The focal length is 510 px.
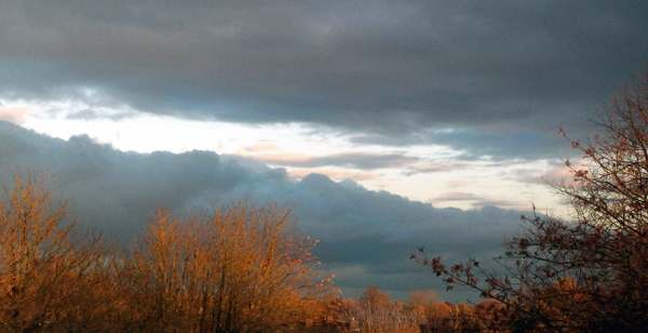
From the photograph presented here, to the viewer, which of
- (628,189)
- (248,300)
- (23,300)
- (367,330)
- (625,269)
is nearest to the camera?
(625,269)

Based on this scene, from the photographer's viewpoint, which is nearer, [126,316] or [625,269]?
[625,269]

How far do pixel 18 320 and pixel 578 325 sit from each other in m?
20.7

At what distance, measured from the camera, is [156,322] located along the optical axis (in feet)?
81.0

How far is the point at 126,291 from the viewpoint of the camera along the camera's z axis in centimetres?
2550

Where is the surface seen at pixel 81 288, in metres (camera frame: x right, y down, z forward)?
(-11.32, 5.67, 23.98)

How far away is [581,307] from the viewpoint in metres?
9.51

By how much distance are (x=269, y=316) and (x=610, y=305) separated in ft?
67.0

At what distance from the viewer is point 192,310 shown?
2581 centimetres

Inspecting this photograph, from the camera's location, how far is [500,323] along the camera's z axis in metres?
9.44

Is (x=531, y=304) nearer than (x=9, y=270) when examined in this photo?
Yes

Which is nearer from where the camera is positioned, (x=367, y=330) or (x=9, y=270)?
(x=9, y=270)

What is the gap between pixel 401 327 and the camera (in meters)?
37.8

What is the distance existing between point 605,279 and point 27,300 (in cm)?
2262

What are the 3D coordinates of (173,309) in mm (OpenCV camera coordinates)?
(-7300, 6934, 24891)

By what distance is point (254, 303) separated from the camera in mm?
27359

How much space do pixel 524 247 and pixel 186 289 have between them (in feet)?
63.6

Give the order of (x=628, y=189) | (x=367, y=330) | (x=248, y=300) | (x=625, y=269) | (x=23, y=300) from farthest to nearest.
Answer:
(x=367, y=330)
(x=248, y=300)
(x=23, y=300)
(x=628, y=189)
(x=625, y=269)

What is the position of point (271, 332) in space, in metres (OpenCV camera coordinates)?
(-2.93, 9.26, 28.70)

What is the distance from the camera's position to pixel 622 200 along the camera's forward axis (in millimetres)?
11703

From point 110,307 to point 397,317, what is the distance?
22152 mm

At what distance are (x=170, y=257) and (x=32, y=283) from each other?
20.1 feet

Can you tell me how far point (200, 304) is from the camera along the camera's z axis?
87.4 ft
